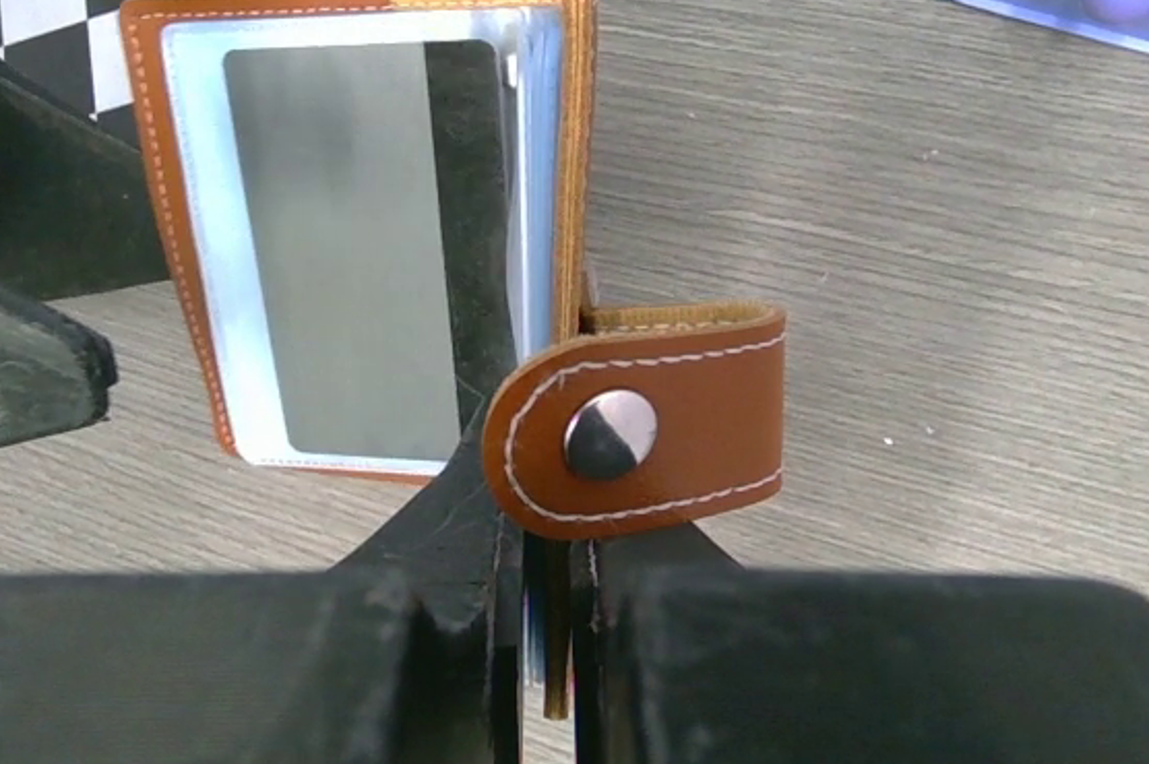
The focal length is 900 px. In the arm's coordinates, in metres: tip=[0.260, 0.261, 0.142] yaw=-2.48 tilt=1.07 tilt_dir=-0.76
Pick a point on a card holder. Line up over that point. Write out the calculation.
Card holder: at (362, 116)
Where the gripper would land: (666, 452)
Error right in the picture ~ -0.014 m
Error up in the picture ~ 0.039 m
Picture right, in the arm's axes = (cos(yaw), sin(yaw)) = (cos(-2.48), sin(-2.48)) = (-0.789, -0.614)
Picture up, in the arm's axes = (-sin(yaw), cos(yaw)) = (0.614, -0.789)
Move = error right * picture right + error up * picture up = -0.014 * (-0.789, -0.614) + 0.039 * (0.614, -0.789) = (0.035, -0.022) m
Goal = tip + move = (0.260, 0.261) + (0.035, -0.022) = (0.295, 0.239) m
Distance to move = sqrt(0.035**2 + (-0.022)**2) = 0.041 m
Already lined up (within 0.02 m)? 0.041 >= 0.02, so no
